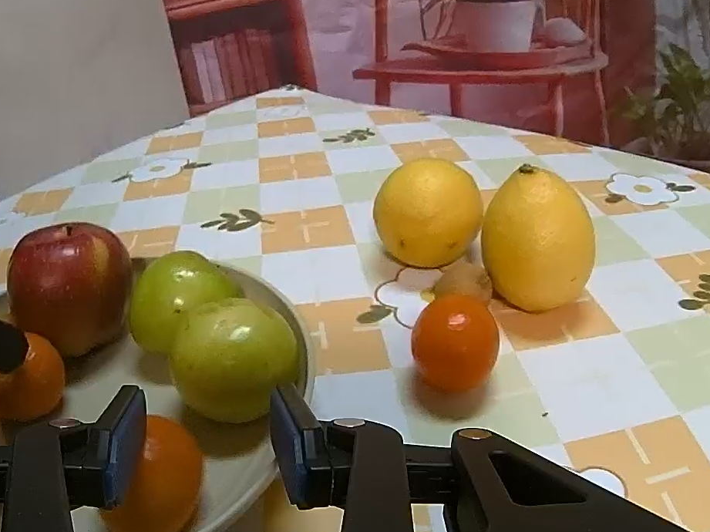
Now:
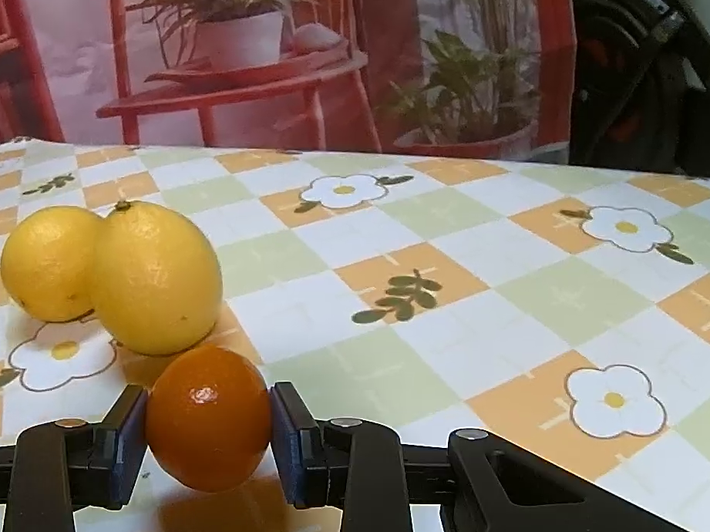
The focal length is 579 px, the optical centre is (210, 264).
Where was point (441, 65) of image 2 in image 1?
[671, 78]
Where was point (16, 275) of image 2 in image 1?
[402, 216]
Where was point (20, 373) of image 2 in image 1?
[393, 310]
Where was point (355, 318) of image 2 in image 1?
[681, 304]
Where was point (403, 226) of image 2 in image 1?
[698, 231]
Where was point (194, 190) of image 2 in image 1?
[506, 165]
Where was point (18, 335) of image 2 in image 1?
[377, 275]
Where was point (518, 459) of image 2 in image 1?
on the gripper
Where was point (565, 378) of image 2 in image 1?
out of view
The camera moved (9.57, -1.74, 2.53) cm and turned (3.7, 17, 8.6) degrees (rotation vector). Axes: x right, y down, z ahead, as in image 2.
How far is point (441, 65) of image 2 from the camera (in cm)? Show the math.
Match in image 1: (671, 78)
Lens distortion: too large to triangulate
Depth by eye ≈ 93.0 cm
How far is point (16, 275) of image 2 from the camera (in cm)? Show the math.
Match in image 1: (402, 216)
Lens distortion: too large to triangulate
Depth by eye ≈ 25.7 cm
